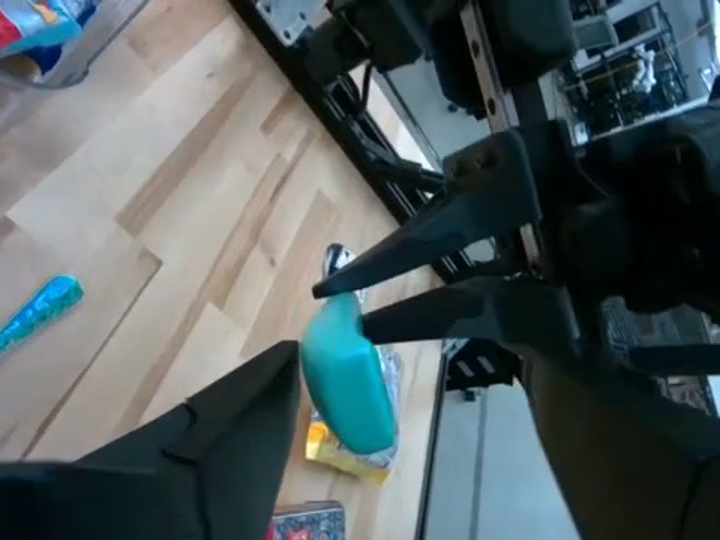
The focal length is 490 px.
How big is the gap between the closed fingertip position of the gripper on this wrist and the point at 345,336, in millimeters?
19

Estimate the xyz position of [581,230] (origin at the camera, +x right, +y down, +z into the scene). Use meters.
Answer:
(0.070, -0.013, 0.151)

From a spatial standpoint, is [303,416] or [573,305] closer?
[573,305]

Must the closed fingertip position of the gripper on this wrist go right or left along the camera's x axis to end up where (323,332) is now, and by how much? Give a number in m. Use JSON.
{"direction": "left", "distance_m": 0.022}

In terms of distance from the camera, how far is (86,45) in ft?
1.130

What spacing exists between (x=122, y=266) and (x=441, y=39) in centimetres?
24.7

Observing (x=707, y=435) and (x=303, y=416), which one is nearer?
(x=707, y=435)

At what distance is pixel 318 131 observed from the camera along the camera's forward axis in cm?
55.0

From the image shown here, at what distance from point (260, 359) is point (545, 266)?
11.2 centimetres

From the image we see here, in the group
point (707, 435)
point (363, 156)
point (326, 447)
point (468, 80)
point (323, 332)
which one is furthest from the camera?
point (363, 156)

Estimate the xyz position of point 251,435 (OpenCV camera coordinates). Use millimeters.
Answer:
(-17, 25, 74)

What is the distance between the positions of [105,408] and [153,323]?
6.2 cm

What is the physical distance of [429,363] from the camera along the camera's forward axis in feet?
1.987

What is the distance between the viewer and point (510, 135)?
0.144 metres

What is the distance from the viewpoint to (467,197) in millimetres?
154

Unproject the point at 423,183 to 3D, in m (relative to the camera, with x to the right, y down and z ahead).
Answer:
(0.077, -0.105, 0.589)

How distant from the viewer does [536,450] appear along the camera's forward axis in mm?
3030

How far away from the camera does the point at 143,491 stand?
46 mm

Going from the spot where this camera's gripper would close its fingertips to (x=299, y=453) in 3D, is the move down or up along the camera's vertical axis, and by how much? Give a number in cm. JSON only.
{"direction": "down", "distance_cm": 13.0}

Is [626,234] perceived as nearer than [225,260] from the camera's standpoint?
Yes

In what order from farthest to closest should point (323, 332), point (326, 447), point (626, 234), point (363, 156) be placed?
point (363, 156) > point (326, 447) > point (626, 234) > point (323, 332)

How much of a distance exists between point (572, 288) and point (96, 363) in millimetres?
268

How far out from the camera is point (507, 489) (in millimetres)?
2567

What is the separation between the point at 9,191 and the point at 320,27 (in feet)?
1.113

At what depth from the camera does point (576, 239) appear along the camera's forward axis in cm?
15.2

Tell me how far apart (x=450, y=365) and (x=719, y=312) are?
724 mm

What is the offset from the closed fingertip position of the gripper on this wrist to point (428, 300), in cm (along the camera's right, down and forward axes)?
(0.9, -1.0, 5.1)
